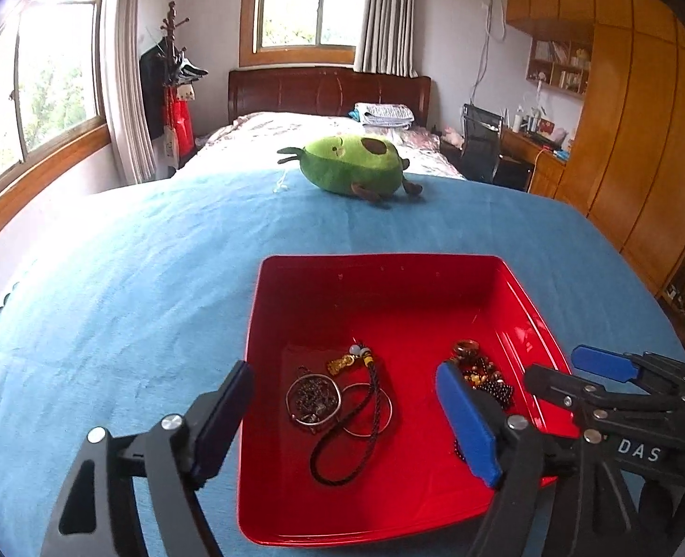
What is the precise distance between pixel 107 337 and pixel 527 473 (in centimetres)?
37.0

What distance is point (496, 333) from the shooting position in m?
0.284

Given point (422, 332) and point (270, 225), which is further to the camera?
point (270, 225)

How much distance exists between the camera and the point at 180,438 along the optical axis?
0.205 ft

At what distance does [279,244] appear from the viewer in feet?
1.235

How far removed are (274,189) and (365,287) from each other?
0.317 metres

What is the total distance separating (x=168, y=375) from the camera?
0.224 meters

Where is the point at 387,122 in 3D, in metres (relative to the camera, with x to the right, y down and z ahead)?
(0.339, -1.203, 1.989)

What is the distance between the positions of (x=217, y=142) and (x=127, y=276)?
1.908m

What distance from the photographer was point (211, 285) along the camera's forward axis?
1.030 feet

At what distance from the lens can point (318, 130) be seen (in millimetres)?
1940

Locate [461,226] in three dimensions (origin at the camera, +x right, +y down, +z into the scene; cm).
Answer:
(19.7, -8.7, 44.6)

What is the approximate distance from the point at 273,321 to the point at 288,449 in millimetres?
114

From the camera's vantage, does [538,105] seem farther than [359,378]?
Yes

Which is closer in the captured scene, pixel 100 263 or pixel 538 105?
pixel 100 263

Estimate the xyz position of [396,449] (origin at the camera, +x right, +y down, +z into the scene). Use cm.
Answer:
(4.2, 13.2, 19.4)

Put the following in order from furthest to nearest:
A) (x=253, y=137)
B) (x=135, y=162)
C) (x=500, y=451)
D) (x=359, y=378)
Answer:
(x=253, y=137), (x=135, y=162), (x=359, y=378), (x=500, y=451)

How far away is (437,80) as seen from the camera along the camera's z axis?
7.044 ft

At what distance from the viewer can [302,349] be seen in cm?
26.1

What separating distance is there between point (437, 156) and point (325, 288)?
6.278 feet

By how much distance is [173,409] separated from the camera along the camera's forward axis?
0.200 metres

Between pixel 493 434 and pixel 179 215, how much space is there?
51.7 cm

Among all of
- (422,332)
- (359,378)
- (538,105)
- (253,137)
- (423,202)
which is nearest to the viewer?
(359,378)
